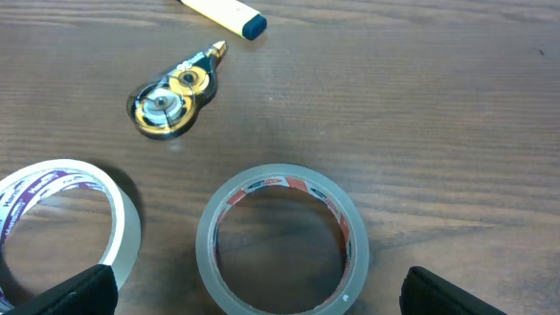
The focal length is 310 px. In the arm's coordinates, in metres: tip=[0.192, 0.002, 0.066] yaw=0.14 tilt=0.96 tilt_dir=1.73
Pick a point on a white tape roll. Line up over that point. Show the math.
White tape roll: at (284, 175)
Going straight down, the gripper lands at: (257, 305)
Error right in the image ≈ 0.016 m
Error up in the image ≈ 0.072 m
Image right, in the arm's axes = (cos(yaw), sin(yaw)) = (cos(0.14), sin(0.14)) = (0.990, 0.140)
Image up, in the arm's axes = (-sin(yaw), cos(yaw)) = (-0.140, 0.990)
Move = error right × image right + error up × image up = 0.016 × (0.990, 0.140) + 0.072 × (-0.140, 0.990) = (0.006, 0.074) m
Goal = tip + move = (0.192, 0.002) + (0.006, 0.074) = (0.198, 0.076) m
Distance to move = √(0.006² + 0.074²) = 0.074 m
Already lined up (within 0.02 m)? 0.074 ≥ 0.02, so no
